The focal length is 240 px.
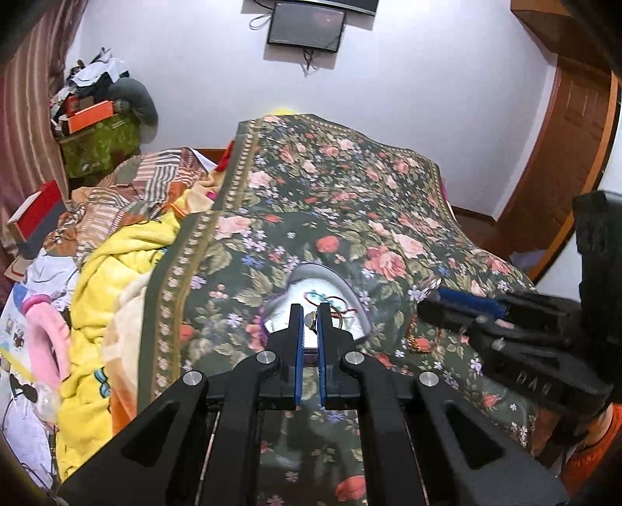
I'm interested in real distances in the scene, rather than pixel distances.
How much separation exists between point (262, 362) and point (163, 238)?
358 mm

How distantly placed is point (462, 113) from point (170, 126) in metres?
1.99

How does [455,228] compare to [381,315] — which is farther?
[455,228]

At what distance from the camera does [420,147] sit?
56.79 inches

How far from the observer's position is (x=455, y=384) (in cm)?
19.9

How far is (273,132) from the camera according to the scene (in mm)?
589

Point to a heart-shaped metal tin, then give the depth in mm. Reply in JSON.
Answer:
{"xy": [311, 269], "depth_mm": 246}

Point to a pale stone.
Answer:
[311,321]

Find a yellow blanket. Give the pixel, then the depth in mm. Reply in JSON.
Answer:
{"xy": [109, 296], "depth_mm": 241}

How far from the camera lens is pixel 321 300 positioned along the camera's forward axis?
0.23 m

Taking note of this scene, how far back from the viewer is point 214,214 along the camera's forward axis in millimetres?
332

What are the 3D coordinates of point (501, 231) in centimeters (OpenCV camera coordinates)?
(178.7, -18.1, 172.9)

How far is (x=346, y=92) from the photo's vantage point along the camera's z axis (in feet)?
3.89

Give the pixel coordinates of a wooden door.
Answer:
[564,148]

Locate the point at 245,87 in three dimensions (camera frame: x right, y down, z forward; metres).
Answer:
(-0.386, -0.947, 1.118)

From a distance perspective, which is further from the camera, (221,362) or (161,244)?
(161,244)

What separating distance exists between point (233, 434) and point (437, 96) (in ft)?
5.77

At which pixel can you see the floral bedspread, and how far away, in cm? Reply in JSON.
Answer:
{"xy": [350, 187], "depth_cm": 55.9}

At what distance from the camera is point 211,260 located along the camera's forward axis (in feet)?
0.83

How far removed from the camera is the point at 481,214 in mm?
1875

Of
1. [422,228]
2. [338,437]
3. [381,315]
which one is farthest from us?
[422,228]

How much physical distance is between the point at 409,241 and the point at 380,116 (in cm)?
129.2
